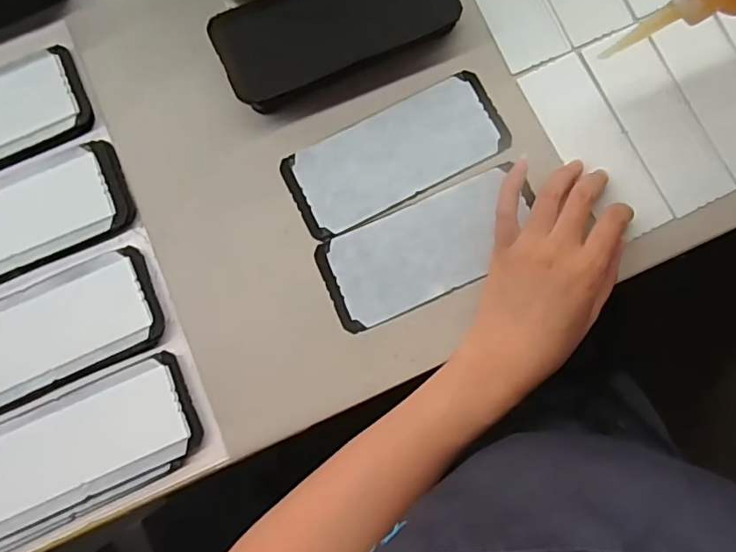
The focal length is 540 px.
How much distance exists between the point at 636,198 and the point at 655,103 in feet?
0.25

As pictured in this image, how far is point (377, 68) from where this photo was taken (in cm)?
40.7

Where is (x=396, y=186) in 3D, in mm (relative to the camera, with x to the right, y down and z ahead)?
(23, -67, 391)

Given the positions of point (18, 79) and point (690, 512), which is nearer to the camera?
point (690, 512)

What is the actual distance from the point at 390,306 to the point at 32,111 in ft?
1.16

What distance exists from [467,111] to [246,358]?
0.24 m

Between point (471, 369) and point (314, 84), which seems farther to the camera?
point (314, 84)

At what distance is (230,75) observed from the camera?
391 mm

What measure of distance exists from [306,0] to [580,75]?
0.22 meters

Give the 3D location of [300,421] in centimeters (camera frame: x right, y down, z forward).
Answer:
(-4.4, 9.9, 38.7)

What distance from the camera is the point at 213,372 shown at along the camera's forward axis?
0.40 m

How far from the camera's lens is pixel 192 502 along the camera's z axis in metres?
1.04

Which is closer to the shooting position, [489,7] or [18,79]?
[489,7]

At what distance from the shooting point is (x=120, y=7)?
430 millimetres

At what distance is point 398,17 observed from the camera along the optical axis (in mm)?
396

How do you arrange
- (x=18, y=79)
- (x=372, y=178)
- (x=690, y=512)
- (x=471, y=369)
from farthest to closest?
(x=18, y=79) > (x=372, y=178) > (x=471, y=369) > (x=690, y=512)

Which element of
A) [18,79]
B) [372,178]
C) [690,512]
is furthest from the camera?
[18,79]

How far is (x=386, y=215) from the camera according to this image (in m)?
0.39

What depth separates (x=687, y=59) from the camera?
37.0 centimetres

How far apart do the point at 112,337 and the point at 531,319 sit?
0.938ft

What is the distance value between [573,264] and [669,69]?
185 mm

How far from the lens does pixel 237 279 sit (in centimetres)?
40.2

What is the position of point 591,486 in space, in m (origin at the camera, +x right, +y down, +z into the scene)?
(0.107, 0.099, 0.249)
